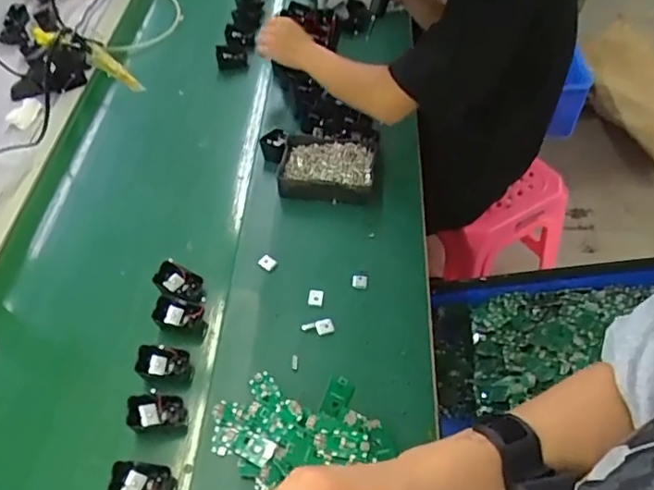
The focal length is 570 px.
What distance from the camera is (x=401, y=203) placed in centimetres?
102.5

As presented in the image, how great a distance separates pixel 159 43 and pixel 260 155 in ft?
1.403

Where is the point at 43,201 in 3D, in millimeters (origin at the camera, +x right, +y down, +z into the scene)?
(-577, -89, 1152)

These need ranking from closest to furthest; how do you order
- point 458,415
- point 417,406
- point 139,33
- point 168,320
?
1. point 417,406
2. point 168,320
3. point 458,415
4. point 139,33

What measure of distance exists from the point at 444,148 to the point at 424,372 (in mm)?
496

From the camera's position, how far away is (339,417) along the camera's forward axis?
2.396ft

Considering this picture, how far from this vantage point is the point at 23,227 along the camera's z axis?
3.479ft

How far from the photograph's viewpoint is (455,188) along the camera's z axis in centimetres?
122.2

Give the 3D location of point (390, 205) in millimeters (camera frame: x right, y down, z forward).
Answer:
(109, -67, 989)

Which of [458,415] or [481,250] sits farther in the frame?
[481,250]

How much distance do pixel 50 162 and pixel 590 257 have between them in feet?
5.407

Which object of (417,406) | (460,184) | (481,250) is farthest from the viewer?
(481,250)

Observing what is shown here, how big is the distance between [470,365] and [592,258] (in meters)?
1.141

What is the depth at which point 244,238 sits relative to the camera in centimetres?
92.5

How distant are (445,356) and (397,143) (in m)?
0.394

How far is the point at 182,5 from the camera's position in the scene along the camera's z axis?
145.5 centimetres

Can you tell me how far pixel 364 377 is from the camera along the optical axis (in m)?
0.761

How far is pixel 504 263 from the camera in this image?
151.3 cm

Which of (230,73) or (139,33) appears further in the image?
(139,33)

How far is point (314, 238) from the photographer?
0.928 m

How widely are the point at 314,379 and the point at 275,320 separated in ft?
0.395

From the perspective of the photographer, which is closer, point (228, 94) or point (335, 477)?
point (335, 477)

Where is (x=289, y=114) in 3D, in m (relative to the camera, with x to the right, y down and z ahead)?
(-0.077, -0.265, 1.164)
